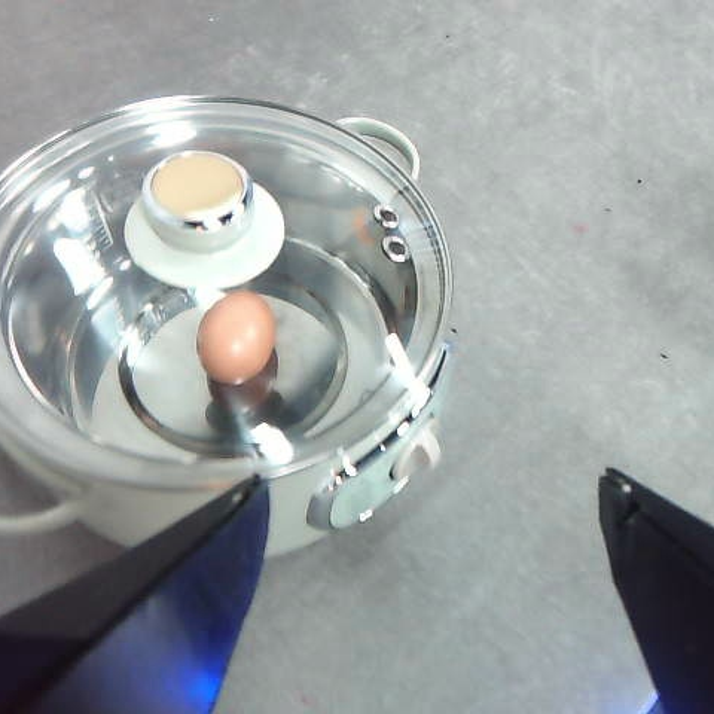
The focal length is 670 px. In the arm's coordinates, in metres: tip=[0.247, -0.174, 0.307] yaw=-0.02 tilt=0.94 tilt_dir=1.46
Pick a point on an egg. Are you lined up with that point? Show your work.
Egg: pixel (238, 326)
Spot straight below the gripper: (372, 693)
Gap right in the image ≈ -0.086 m
Gap up in the image ≈ 0.167 m
Image right, in the arm's axes = (cos(yaw), sin(yaw)) = (cos(-0.02), sin(-0.02)) = (1.000, -0.020)
Image up, in the arm's axes = (-sin(yaw), cos(yaw)) = (0.020, 1.000)
Move = gap right · image right + gap up · image up = -0.086 · (1.000, -0.020) + 0.167 · (0.020, 1.000) = (-0.083, 0.169) m
New position = tip + move = (0.247, -0.174) + (-0.083, 0.169) = (0.164, -0.005) m
Distance to move = √((-0.083)² + 0.169²) = 0.188 m
Lined up (within 0.02 m)? 0.188 ≥ 0.02, so no
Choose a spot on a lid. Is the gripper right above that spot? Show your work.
Lid: pixel (73, 326)
Spot straight below the gripper: (372, 693)
Gap right in the image ≈ -0.180 m
Gap up in the image ≈ 0.174 m
Image right, in the arm's axes = (cos(yaw), sin(yaw)) = (cos(-0.02), sin(-0.02)) = (1.000, -0.020)
Image up, in the arm's axes = (-sin(yaw), cos(yaw)) = (0.020, 1.000)
Move = gap right · image right + gap up · image up = -0.180 · (1.000, -0.020) + 0.174 · (0.020, 1.000) = (-0.177, 0.178) m
New position = tip + move = (0.247, -0.174) + (-0.177, 0.178) = (0.070, 0.004) m
Distance to move = √((-0.177)² + 0.178²) = 0.251 m
Lined up (within 0.02 m)? 0.251 ≥ 0.02, so no
